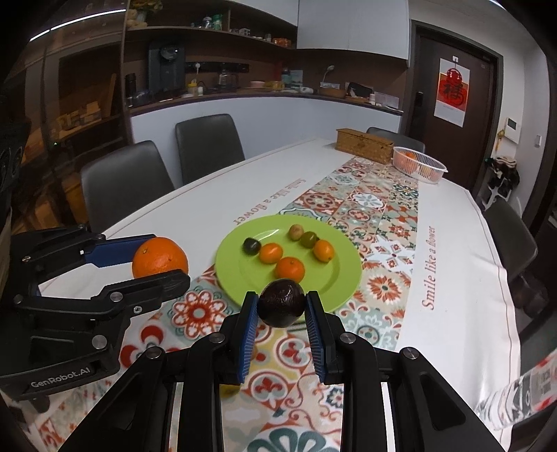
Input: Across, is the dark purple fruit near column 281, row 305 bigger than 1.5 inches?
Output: no
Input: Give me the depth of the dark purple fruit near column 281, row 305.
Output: about 4.3 inches
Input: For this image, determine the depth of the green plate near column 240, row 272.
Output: about 12.0 inches
